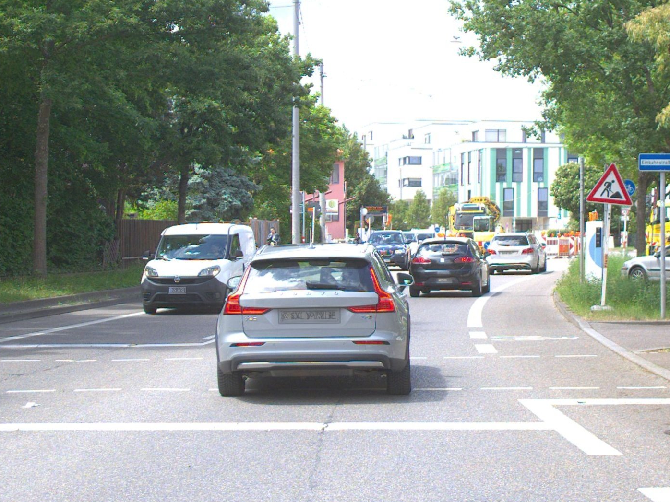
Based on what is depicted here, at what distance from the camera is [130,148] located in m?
50.1

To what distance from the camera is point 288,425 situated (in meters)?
13.5

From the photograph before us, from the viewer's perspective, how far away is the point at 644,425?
13.4 m

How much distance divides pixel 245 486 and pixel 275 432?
8.83ft

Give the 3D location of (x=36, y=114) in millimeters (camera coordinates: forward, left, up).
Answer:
(41602, 7583, 3445)

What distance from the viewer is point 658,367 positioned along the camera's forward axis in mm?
18647

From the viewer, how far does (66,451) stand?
1186 cm

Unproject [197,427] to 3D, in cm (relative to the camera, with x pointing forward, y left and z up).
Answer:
(1326, 110, -142)

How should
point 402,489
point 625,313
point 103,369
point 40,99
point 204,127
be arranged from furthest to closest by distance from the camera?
point 204,127, point 40,99, point 625,313, point 103,369, point 402,489

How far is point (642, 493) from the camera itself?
9.82m

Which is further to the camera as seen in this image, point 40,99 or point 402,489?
point 40,99

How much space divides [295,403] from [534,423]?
276cm

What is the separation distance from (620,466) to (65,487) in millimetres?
3640

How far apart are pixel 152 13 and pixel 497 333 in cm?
1438

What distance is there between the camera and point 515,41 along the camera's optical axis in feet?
99.0

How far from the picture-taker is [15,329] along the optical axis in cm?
2744

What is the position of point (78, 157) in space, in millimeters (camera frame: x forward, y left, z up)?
(47171, 7363, 2663)

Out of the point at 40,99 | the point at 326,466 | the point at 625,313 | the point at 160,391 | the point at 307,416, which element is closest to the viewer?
the point at 326,466

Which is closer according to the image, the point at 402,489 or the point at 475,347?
the point at 402,489

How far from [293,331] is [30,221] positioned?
32075 millimetres

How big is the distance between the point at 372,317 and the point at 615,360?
6.03m

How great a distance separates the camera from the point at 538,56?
94.7ft

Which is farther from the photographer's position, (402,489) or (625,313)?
(625,313)
